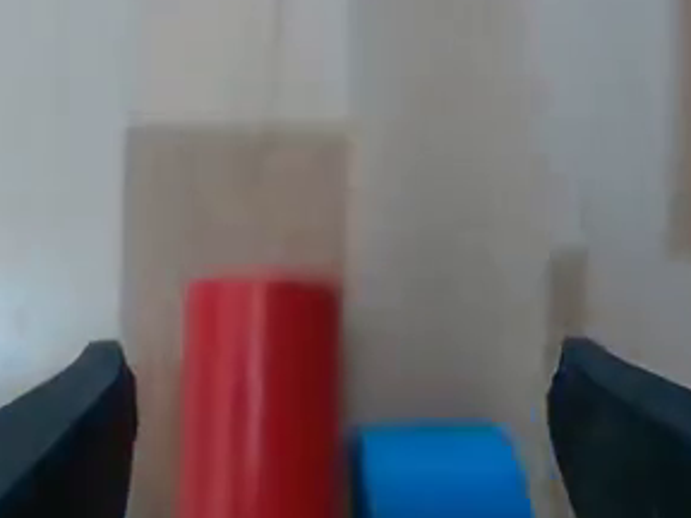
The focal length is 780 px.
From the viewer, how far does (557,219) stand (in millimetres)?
173

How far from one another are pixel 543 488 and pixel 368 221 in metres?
0.066

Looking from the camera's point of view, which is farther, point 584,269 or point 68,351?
point 584,269

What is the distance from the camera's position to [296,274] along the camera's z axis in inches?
6.32

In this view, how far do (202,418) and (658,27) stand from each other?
0.133 metres

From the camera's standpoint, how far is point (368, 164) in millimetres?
166

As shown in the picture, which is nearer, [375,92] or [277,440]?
[277,440]

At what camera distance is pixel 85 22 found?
0.156 metres

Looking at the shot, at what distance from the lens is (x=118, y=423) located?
0.302ft

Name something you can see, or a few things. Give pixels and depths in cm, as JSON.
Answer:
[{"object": "red wooden cylinder", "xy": [260, 454], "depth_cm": 13.1}]

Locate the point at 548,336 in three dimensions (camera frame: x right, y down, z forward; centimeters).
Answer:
(4.2, 1.6, 17.0)

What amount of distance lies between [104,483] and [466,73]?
0.394 ft

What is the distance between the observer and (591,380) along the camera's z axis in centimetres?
9.5

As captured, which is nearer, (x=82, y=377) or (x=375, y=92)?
(x=82, y=377)

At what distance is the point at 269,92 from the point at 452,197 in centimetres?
4.5

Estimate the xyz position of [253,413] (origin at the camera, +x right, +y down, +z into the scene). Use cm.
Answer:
(-1.6, 2.6, 13.1)

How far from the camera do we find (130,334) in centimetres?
15.3

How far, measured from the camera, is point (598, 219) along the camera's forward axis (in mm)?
174
